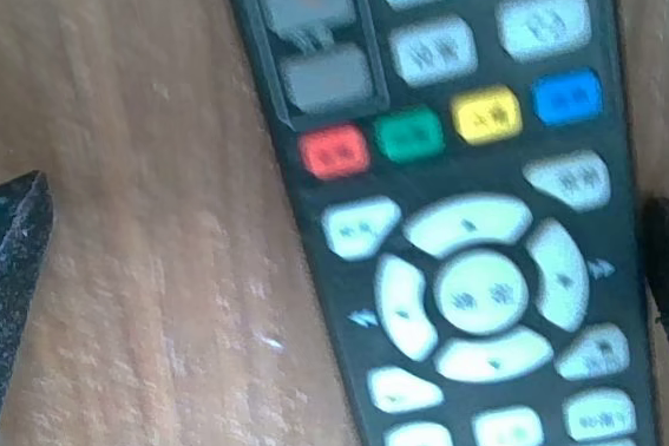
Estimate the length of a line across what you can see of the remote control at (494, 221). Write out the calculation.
True size: about 5.3 cm
Edges: (304, 241), (635, 208)
Size in pixels = sqrt((635 - 304)^2 + (241 - 208)^2) = 333 px
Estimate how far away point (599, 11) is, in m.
0.109
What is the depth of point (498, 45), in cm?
11.1
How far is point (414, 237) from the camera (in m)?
0.126
